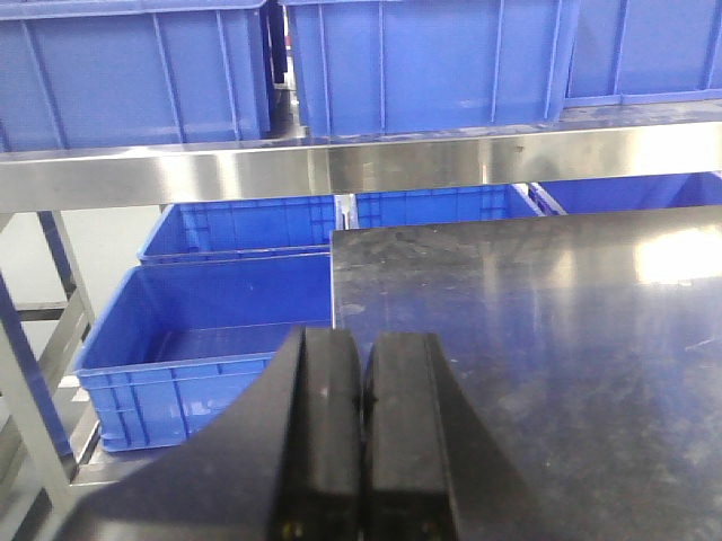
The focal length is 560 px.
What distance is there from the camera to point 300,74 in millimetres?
638

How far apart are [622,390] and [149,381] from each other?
2.233 feet

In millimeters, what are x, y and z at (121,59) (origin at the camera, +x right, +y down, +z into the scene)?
(-244, -204, 607)

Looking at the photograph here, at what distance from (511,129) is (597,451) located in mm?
388

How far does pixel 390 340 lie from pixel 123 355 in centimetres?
100.9

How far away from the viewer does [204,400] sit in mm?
878

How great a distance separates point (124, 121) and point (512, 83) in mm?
449

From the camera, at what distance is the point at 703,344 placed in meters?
0.435

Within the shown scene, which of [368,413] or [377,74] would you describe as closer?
[368,413]

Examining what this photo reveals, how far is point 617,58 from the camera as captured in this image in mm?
735

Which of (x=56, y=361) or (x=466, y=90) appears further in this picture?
(x=56, y=361)

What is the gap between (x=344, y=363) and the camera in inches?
4.16

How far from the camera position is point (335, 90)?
64.3 cm

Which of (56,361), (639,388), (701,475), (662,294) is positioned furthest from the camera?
(56,361)

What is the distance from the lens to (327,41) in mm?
617

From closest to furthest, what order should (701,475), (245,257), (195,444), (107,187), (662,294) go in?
(195,444), (701,475), (662,294), (107,187), (245,257)

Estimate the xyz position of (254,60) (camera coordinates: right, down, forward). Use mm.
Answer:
(-103, -209, 623)

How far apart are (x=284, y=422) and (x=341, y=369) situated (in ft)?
0.084

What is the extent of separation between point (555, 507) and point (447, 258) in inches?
11.51

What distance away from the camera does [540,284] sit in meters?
0.521

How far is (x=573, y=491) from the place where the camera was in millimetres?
324

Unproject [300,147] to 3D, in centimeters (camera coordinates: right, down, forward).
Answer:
(-5.1, -11.0, 60.9)

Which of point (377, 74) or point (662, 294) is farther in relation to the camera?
point (377, 74)
